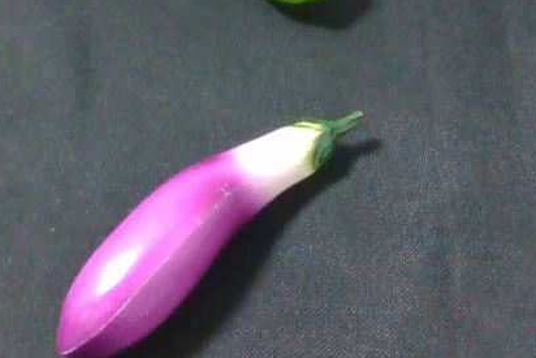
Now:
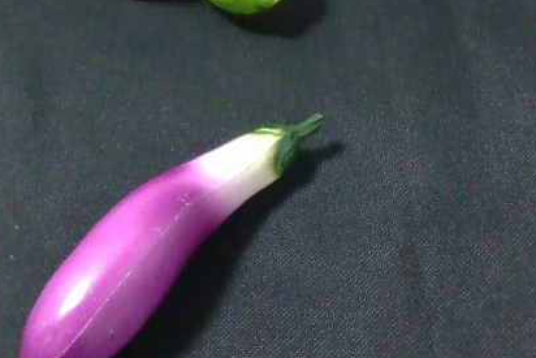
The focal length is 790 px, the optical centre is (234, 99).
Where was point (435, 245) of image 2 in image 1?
[465, 250]
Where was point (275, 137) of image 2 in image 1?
[315, 132]
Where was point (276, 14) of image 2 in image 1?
[322, 4]
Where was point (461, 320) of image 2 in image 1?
[485, 327]
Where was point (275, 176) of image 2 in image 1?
[311, 170]
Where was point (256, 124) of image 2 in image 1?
[297, 116]
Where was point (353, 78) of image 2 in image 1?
[395, 76]
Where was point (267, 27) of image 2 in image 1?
[312, 17]
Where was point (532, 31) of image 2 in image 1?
out of view
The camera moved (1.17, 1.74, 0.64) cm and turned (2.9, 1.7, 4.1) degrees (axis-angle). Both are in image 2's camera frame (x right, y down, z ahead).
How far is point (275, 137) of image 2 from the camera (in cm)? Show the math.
Match in image 1: (315, 132)
Lens distortion: small
Without the rotation = (315, 132) rotated by (-2.9, -1.7, -4.1) degrees = (295, 167)
Shift in y = 167 - 137 = 30 px
Pixels from centre = 167 - 99 = 68 px
Depth = (focal length * move down - pixels from centre * move ahead) / shift = (790 * 1.74 - 68 * 0.64) / 30 = (1374.6 - 43.52) / 30 = 1331.08 / 30 = 44.4 cm
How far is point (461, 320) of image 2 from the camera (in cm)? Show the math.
Match in image 1: (485, 327)
Lens distortion: small
Without the rotation = (485, 327) rotated by (-2.9, -1.7, -4.1) degrees = (480, 351)
Shift in y = 351 - 320 = 31 px
Pixels from centre = 351 - 99 = 252 px
Depth = (focal length * move down - pixels from centre * move ahead) / shift = (790 * 1.74 - 252 * 0.64) / 31 = (1374.6 - 161.28) / 31 = 1213.32 / 31 = 39.1 cm
